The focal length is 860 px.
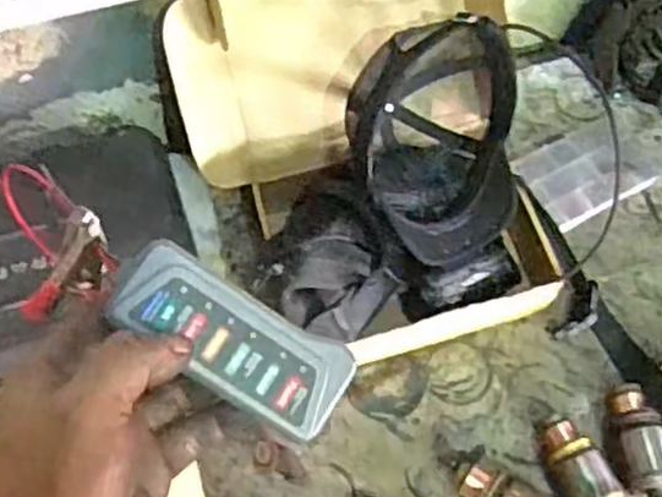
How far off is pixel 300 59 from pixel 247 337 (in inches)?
20.96

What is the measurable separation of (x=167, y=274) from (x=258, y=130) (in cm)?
51.6

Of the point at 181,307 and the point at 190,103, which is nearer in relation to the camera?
the point at 181,307

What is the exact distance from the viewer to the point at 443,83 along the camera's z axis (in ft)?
2.971

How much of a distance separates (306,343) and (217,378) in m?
0.043

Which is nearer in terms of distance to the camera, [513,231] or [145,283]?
[145,283]

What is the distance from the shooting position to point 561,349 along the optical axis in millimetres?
874

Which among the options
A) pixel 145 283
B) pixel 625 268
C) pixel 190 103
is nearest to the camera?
pixel 145 283

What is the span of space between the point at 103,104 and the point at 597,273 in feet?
1.841

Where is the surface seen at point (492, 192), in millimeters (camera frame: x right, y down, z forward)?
(168, -58, 882)

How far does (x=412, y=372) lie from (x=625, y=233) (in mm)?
301

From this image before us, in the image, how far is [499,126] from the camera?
33.91 inches

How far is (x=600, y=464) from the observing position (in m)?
0.777

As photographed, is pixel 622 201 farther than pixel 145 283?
Yes

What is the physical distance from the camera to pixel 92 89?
90.5 centimetres

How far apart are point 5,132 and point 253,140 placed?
0.260m

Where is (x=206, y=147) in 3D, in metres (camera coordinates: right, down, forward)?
(-0.122, -0.099, 0.849)

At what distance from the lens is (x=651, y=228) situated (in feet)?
3.108

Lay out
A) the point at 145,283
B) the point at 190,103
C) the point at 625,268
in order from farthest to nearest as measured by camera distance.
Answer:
the point at 625,268 → the point at 190,103 → the point at 145,283

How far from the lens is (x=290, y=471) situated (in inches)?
31.92

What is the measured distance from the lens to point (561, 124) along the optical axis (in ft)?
3.299

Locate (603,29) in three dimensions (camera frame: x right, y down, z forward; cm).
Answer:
(32.2, -25.8, 99.0)

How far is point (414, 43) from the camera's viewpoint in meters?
0.802
